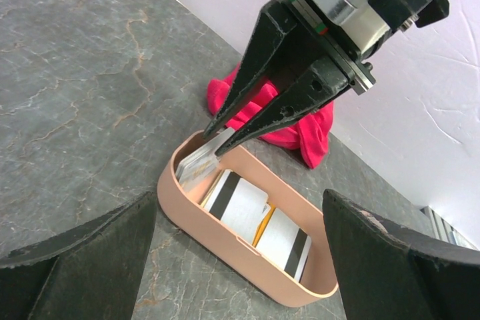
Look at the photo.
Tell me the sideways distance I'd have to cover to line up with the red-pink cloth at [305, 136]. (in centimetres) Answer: About 8.9 cm to the right, I think.
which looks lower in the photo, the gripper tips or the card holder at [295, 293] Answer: The card holder at [295, 293] is lower in the photo.
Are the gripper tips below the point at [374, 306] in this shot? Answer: No.
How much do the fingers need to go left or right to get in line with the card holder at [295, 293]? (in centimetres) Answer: From here, 4.6 cm to the right.
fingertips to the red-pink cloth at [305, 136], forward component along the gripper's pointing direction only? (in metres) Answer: 0.194 m in the pointing direction.
